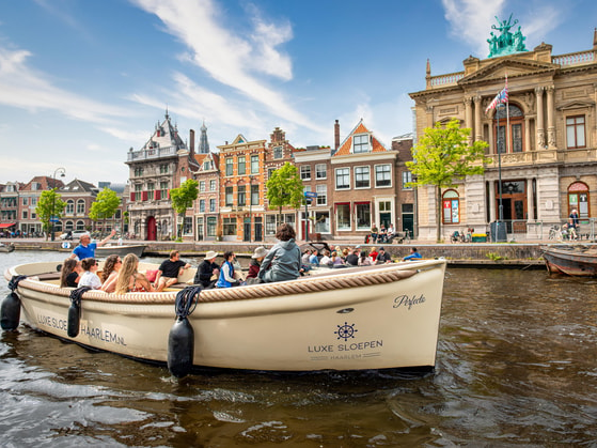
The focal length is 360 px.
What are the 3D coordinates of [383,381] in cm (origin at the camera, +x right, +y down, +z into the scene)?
(105, 194, 444)

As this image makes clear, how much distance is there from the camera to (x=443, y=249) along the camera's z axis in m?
19.4

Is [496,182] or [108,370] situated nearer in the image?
[108,370]

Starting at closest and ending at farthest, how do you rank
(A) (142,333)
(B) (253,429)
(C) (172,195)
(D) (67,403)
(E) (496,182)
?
(B) (253,429) < (D) (67,403) < (A) (142,333) < (E) (496,182) < (C) (172,195)

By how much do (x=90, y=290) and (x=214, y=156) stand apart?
119 ft

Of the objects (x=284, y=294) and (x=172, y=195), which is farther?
(x=172, y=195)

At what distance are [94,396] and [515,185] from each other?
27685 millimetres

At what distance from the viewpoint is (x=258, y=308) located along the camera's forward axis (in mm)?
4066

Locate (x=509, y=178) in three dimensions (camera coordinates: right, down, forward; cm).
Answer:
(1447, -314, 2468)

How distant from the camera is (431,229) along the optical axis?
26.6m

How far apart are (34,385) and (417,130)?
2814 centimetres

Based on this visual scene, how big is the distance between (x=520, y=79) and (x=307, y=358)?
28.0 meters

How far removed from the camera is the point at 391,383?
172 inches

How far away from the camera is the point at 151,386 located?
4.56 m

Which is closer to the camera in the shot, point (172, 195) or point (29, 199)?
point (172, 195)

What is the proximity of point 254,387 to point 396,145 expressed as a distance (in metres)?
28.8

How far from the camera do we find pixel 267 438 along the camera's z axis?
11.0ft

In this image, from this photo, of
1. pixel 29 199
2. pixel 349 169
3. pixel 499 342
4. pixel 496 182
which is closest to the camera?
pixel 499 342

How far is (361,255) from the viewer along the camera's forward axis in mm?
13746

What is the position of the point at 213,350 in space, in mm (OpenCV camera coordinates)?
(-1072, 1580, 4514)

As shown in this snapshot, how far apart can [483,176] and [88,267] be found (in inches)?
992

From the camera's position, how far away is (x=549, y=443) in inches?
124

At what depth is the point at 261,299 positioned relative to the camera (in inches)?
158
